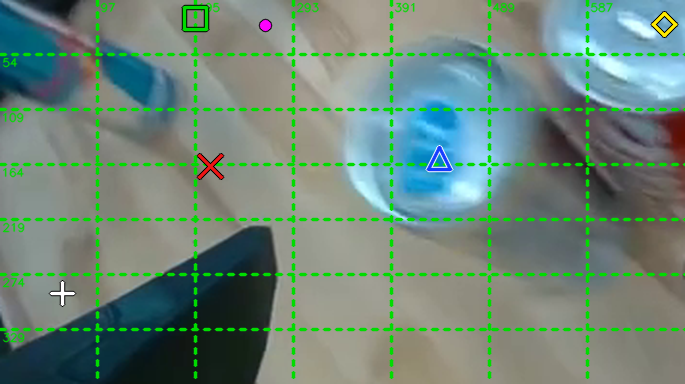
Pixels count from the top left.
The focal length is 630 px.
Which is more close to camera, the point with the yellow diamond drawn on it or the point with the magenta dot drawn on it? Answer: The point with the yellow diamond drawn on it
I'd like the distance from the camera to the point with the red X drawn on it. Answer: Around 409 millimeters
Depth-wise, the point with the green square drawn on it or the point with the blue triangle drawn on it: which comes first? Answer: The point with the blue triangle drawn on it
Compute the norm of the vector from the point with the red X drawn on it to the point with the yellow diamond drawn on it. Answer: Around 311 millimeters
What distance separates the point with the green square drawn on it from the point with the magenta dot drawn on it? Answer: Around 71 millimeters
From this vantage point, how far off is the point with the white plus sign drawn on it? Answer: Around 457 millimeters
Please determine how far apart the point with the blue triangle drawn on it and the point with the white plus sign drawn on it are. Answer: Around 373 millimeters
